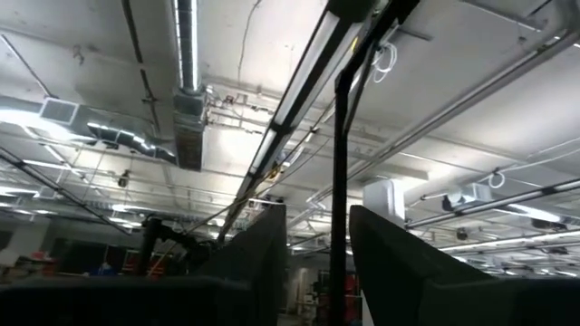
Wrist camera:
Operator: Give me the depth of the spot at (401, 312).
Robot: 66 mm
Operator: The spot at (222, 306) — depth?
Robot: 39 mm
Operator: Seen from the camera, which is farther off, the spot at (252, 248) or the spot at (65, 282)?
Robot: the spot at (252, 248)
